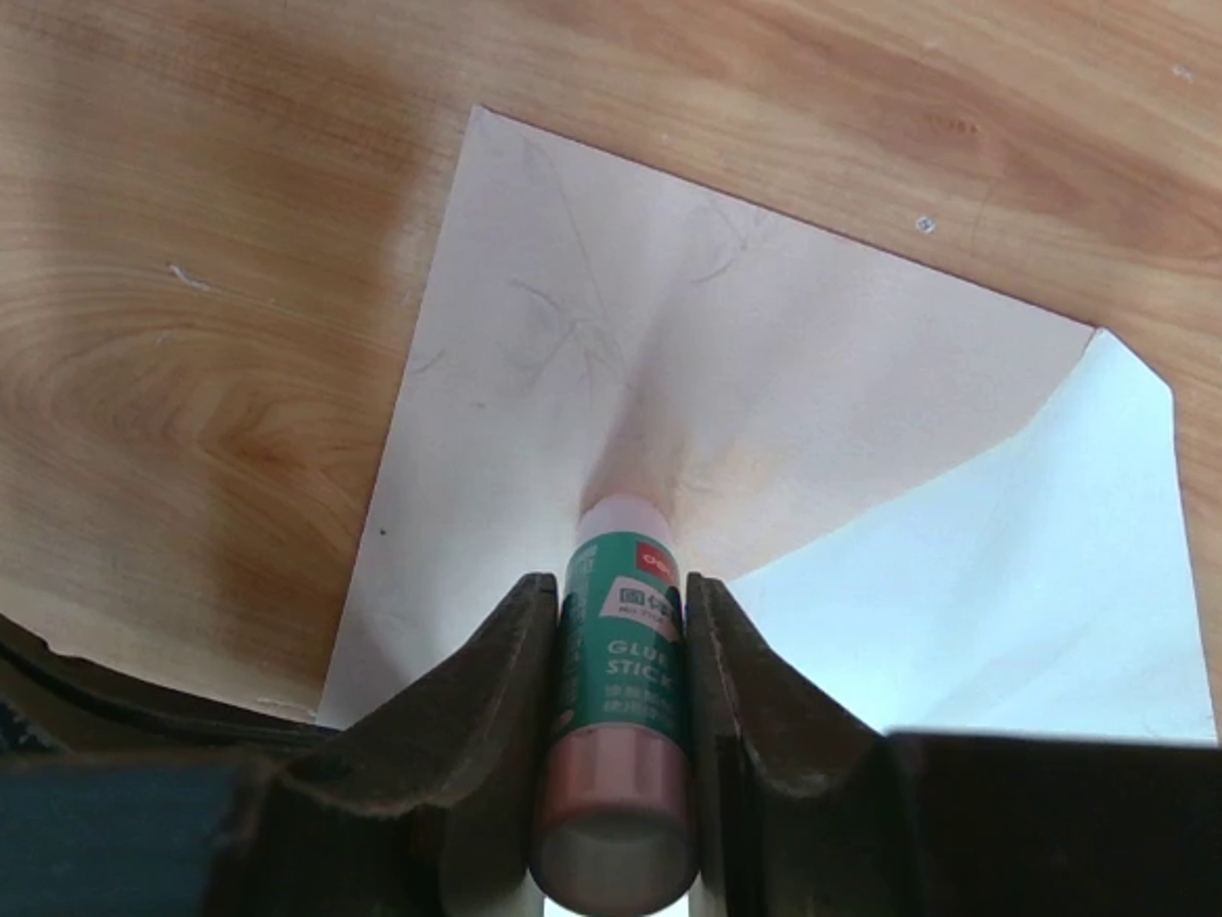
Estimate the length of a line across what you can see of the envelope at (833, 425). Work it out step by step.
Physical size ≈ 14.3 cm
Edge pixels: (393, 417), (1172, 432)
Size in pixels = √((1172 − 393)² + (432 − 417)²) = 779 px
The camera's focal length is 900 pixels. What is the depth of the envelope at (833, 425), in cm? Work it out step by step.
Distance = focal length × physical size / size in pixels = 900 × 14.3 / 779 = 16.5 cm
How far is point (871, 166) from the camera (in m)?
0.148
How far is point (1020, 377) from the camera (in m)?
0.160
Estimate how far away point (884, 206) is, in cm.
15.0
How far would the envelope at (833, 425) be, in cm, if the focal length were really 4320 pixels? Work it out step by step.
Distance = focal length × physical size / size in pixels = 4320 × 14.3 / 779 = 79.3 cm
